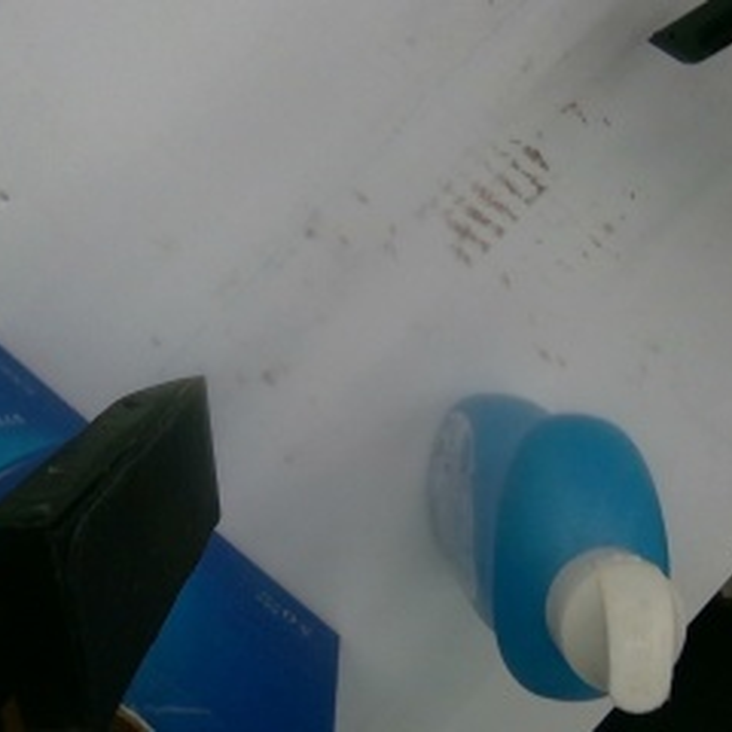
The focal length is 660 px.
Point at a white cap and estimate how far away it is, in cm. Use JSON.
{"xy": [617, 626], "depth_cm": 15.2}
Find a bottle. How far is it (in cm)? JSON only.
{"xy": [541, 492], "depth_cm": 18.7}
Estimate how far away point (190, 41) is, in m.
0.33
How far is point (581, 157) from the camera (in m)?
0.35
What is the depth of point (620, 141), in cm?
35.5
